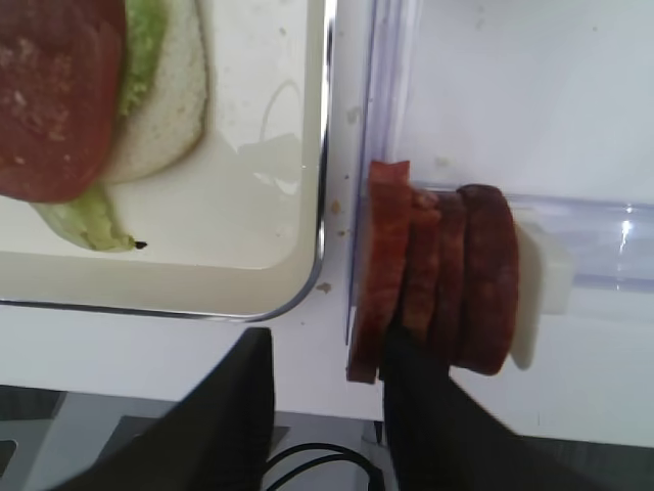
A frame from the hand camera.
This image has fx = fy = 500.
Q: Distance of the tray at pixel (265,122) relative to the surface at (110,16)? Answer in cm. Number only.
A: 5.8
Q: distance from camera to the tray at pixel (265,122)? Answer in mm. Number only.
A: 181
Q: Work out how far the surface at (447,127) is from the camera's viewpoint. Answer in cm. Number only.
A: 17.9
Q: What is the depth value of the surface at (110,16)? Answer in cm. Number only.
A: 14.8
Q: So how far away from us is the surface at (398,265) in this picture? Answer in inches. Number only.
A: 5.0
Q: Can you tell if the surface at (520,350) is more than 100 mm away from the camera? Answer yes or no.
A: yes
